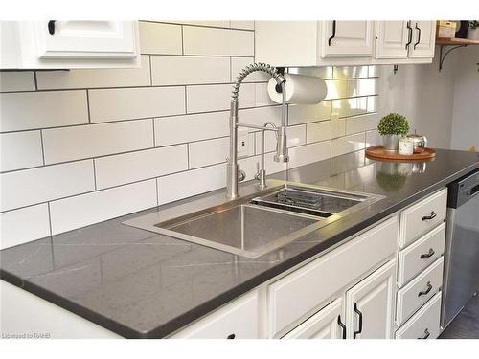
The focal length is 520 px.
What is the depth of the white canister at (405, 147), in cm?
261.9
